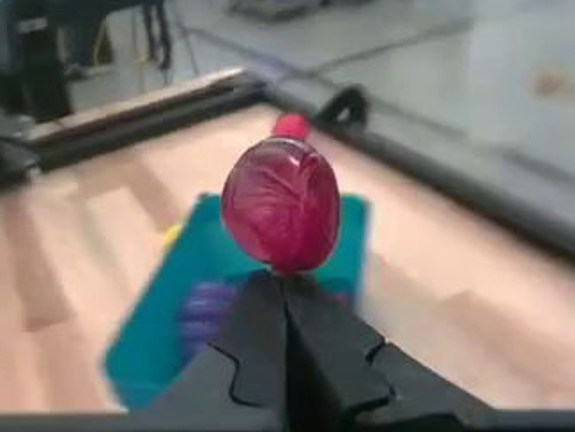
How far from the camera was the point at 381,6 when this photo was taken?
4.611 meters

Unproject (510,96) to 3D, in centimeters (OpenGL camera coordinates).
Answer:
(106.4, 58.1, -287.5)

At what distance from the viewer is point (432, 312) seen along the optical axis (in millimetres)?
403

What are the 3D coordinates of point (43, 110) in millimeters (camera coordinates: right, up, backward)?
(-453, 195, -1009)

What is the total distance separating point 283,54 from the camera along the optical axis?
3.797 meters

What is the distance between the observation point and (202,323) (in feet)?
1.158

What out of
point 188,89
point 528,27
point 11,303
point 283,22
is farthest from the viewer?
point 283,22

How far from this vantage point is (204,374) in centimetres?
6.6

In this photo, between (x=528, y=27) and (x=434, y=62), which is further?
(x=528, y=27)

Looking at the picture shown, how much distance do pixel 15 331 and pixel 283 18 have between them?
4444 mm

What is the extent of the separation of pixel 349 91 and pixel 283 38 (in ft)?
11.979

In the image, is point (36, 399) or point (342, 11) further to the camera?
point (342, 11)

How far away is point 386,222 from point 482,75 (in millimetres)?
2917

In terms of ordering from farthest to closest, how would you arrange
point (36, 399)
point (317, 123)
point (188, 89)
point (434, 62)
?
1. point (434, 62)
2. point (188, 89)
3. point (317, 123)
4. point (36, 399)

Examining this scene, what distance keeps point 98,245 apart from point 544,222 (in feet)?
1.210

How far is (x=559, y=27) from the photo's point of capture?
144.41 inches

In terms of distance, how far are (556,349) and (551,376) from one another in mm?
22

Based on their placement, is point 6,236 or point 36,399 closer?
point 36,399

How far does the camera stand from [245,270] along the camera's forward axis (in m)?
0.450

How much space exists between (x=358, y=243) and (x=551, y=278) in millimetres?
135

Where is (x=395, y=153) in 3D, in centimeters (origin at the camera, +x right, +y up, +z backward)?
(10.3, 6.2, -57.4)

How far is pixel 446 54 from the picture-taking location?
11.443 feet

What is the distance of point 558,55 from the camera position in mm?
3271
